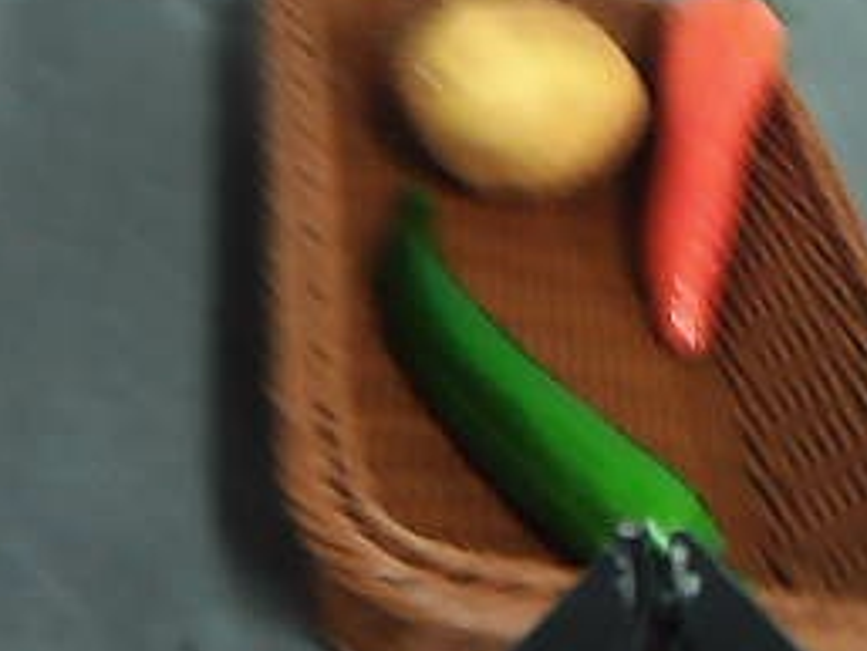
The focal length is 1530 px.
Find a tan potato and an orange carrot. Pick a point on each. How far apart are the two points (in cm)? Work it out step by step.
Tan potato: pixel (514, 96), depth ~ 46.1 cm
Orange carrot: pixel (710, 153), depth ~ 50.3 cm
Difference in the image plane ~ 6.2 cm
Depth difference = 50.3 - 46.1 = 4.2 cm
Distance = sqrt(difference in the image plane**2 + depth difference**2) = sqrt(6.2**2 + 4.2**2) = 7.5 cm
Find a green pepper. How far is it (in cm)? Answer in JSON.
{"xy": [521, 406], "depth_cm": 39.0}
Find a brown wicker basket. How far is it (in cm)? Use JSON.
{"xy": [318, 538], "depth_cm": 29.9}
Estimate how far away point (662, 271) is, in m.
0.484
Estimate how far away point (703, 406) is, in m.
0.469
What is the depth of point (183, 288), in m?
0.423
